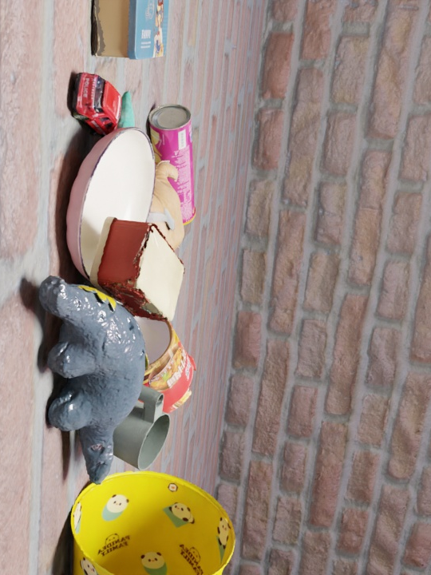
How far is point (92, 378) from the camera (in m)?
0.827
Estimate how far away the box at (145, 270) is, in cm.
89.5
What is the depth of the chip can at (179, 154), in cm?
124.3
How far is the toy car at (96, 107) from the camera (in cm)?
84.8
